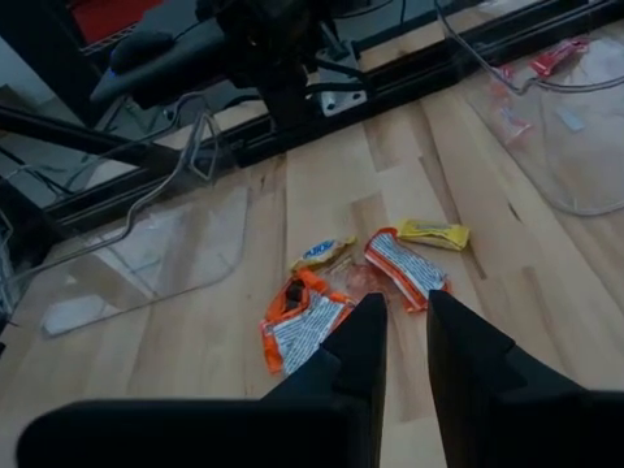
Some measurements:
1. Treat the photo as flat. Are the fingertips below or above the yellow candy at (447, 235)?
In the photo, the fingertips are below the yellow candy at (447, 235).
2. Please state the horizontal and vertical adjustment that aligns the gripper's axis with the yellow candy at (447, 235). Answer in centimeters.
Go 5.6 centimeters to the right and 5.0 centimeters down.
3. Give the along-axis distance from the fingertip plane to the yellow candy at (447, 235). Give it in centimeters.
18.7 centimeters forward.
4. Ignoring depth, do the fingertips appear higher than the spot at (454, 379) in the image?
Yes.
